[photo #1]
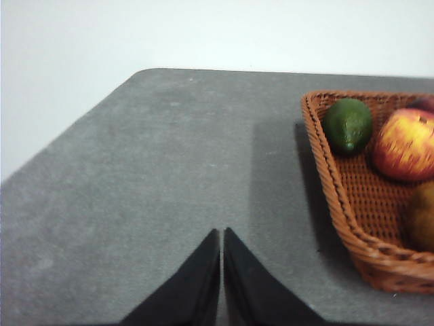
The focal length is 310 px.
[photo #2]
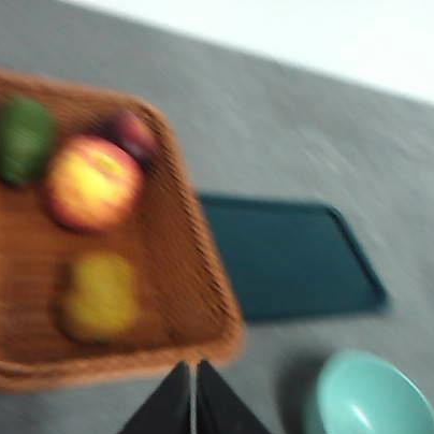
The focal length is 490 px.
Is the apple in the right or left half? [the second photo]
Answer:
left
